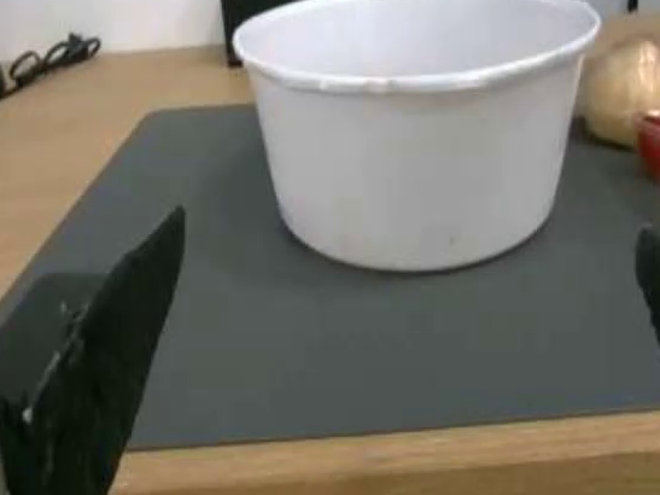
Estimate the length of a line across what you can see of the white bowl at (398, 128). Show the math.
Real size ≈ 17.9 cm
Edge pixels: (263, 133), (569, 122)
Size in pixels = sqrt((569 - 263)^2 + (133 - 122)^2) = 306 px
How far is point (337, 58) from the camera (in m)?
0.484
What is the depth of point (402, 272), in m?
0.352
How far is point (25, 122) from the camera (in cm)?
61.4
